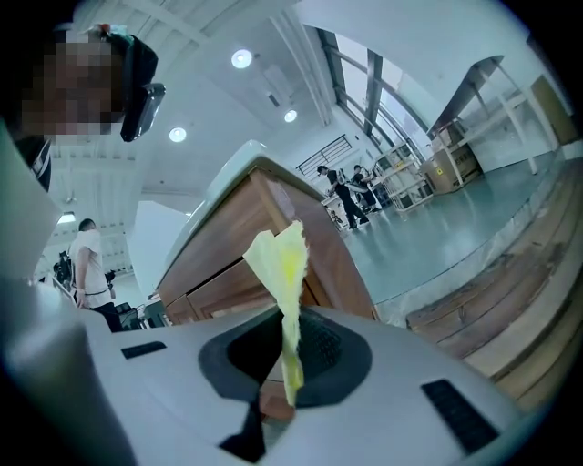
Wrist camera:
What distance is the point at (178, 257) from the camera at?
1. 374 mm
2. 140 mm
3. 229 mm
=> 3
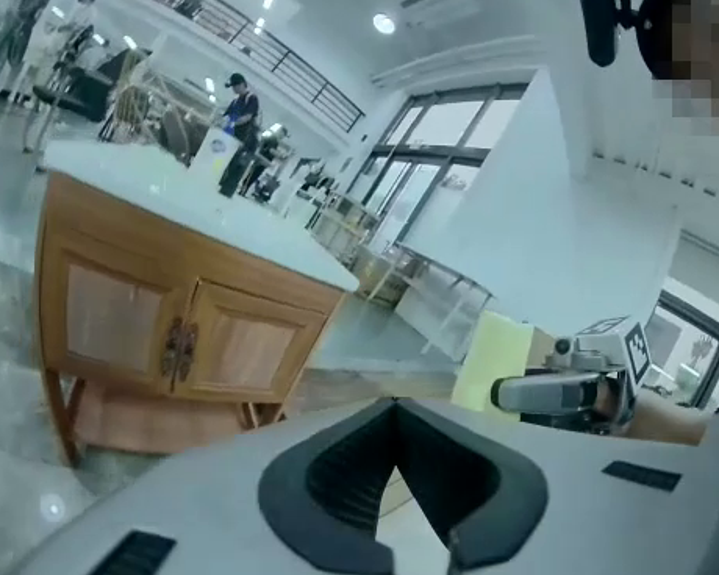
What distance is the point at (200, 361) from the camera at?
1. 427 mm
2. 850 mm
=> 1
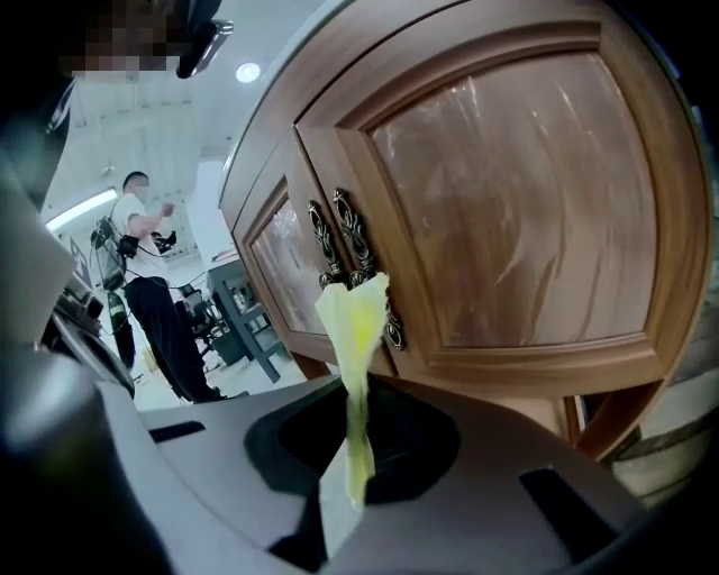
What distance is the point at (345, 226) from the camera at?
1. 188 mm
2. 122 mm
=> 2
